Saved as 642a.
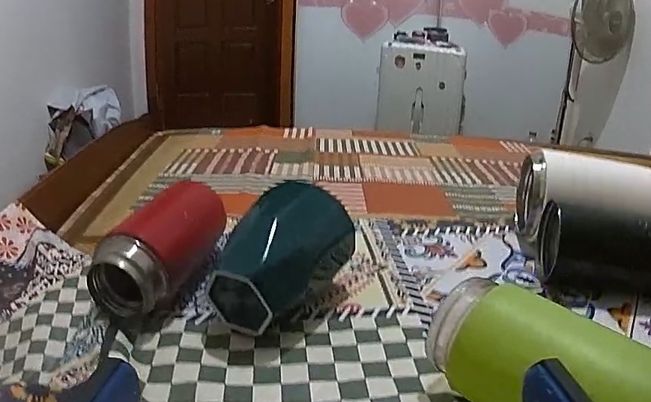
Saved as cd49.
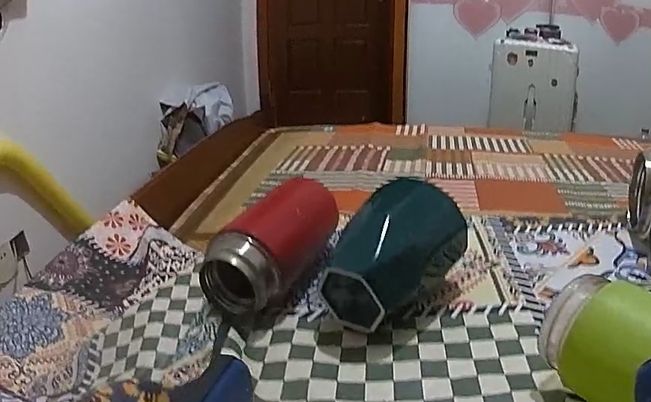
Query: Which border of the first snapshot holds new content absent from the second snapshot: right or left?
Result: Right.
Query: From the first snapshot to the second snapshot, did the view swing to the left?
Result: Yes.
